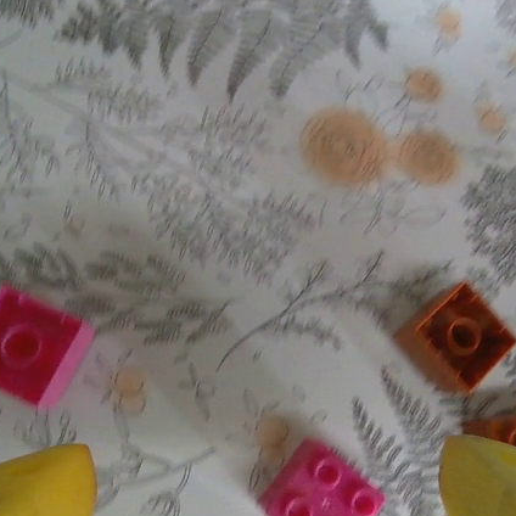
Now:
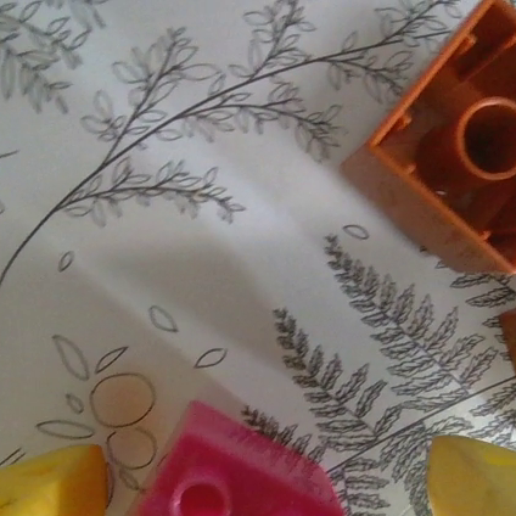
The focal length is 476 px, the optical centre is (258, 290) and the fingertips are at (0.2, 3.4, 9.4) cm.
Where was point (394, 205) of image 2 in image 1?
[417, 356]
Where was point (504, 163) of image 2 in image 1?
[468, 345]
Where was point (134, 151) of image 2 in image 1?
[298, 309]
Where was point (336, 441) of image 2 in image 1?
[375, 474]
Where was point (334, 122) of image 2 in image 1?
[391, 313]
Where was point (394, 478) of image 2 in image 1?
[403, 502]
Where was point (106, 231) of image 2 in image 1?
[279, 344]
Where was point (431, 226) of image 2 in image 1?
[434, 369]
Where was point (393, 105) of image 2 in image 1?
[418, 311]
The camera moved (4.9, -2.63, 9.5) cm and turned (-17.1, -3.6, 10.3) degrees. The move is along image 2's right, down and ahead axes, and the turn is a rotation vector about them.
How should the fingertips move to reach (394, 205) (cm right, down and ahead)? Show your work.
In image 1: (417, 356)
Lens distortion: small
Corrected for the turn = (417, 356) rotated by (17.1, 3.6, -10.3) degrees = (450, 180)
Disparity in x = 450 - 394 = 56 px
Pixels from centre = 450 - 258 = 192 px
Depth = (focal length * move right - pixels from centre * move ahead) / disparity = (476 * 4.9 - 192 * 9.5) / 56 = (2332.4 - 1824) / 56 = 508.4 / 56 = 9.1 cm
Right of the camera = (x - centre x) * depth / focal length = (394 - 258) * 9.1 / 476 = 2.6 cm
Down from the camera = (y - centre y) * depth / focal length = (205 - 290) * 9.1 / 476 = -1.6 cm
From the fingertips = (right, down, depth) - fingertips = (2.6, -1.6, 9.1) - (0.2, 3.4, 9.4) = (2.4, -5.0, -0.3) cm
Between the fingers? no
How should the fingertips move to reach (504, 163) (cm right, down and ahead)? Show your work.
In image 1: (468, 345)
Lens distortion: small
Corrected for the turn = (468, 345) rotated by (17.1, 3.6, -10.3) degrees = (504, 158)
Disparity in y = 158 - 163 = -5 px, too small to triangulate
Estimated depth: about 7.7 cm
Right of the camera = (x - centre x) * depth / focal length = (504 - 258) * 7.7 / 476 = 4.0 cm
Down from the camera = (y - centre y) * depth / focal length = (163 - 290) * 7.7 / 476 = -2.1 cm
From the fingertips = (right, down, depth) - fingertips = (4.0, -2.1, 7.7) - (0.2, 3.4, 9.4) = (3.8, -5.5, -1.7) cm
Between the fingers? no
